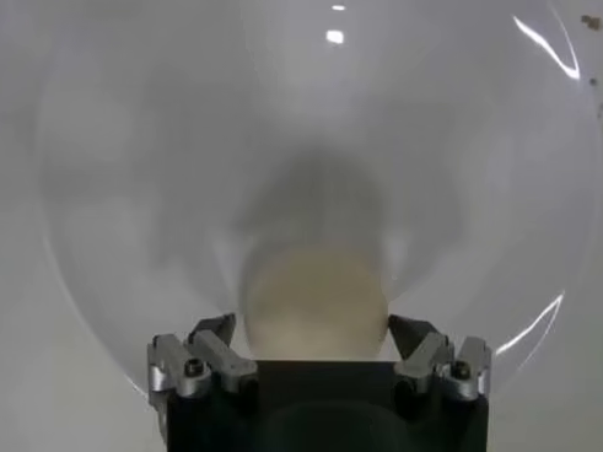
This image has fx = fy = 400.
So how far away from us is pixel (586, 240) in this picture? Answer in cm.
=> 27.3
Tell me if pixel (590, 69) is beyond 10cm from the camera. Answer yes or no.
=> yes
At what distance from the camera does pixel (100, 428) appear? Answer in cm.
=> 23.1
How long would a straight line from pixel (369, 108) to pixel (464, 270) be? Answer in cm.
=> 12.0
